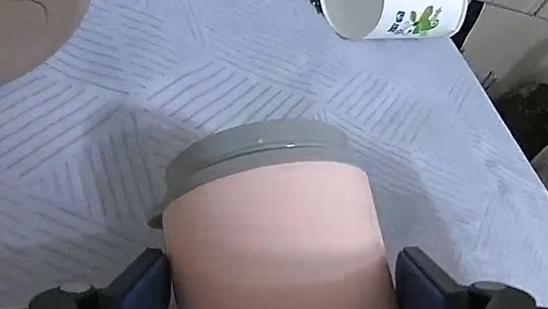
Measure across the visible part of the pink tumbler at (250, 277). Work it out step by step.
Real span ≈ 5.5 cm
Edge pixels: (175, 295), (383, 246)
Span in the image = √((383 − 175)² + (295 − 246)²) = 214 px
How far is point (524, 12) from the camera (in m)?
1.021
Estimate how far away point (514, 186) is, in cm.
33.3
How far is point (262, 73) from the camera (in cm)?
27.8
